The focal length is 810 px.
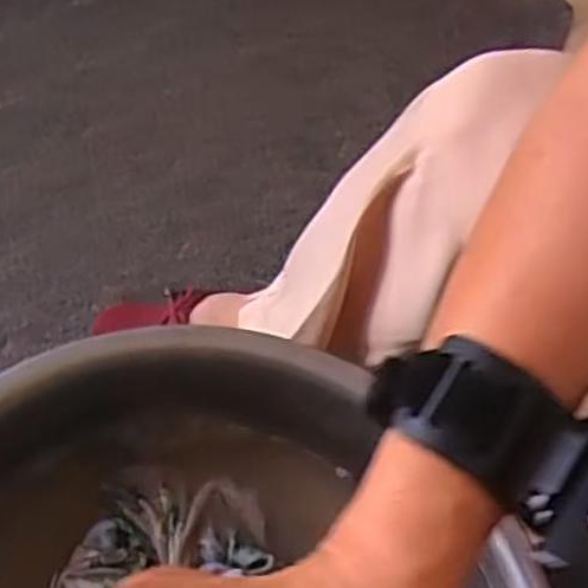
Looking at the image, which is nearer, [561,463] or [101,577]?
[561,463]

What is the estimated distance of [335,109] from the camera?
888 millimetres

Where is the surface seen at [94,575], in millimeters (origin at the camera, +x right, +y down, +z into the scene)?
(-111, 156, 442)

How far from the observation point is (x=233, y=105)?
0.888 m

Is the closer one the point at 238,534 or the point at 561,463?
the point at 561,463

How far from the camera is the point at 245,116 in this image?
0.881m

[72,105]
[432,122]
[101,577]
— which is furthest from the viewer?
[72,105]

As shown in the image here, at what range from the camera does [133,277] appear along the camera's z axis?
769 mm

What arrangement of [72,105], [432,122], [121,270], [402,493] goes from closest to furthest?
[402,493], [432,122], [121,270], [72,105]

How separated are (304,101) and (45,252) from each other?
1.084 ft

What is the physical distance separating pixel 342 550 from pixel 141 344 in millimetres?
236

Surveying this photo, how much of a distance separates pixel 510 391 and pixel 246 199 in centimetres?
62.0

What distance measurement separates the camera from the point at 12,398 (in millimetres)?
431

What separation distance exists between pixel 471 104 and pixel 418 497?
0.523 ft

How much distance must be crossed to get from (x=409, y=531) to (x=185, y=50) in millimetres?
799

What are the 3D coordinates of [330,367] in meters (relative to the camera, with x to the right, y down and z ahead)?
(0.020, 0.040, 0.446)

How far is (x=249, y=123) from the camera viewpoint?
0.878 metres

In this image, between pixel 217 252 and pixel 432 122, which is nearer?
pixel 432 122

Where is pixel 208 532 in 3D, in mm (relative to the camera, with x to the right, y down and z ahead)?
(-49, 138, 466)

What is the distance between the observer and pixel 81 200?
2.655 ft

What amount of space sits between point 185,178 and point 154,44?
0.198 metres

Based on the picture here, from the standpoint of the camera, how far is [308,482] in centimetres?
50.8

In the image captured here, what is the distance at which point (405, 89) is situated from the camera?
3.019ft
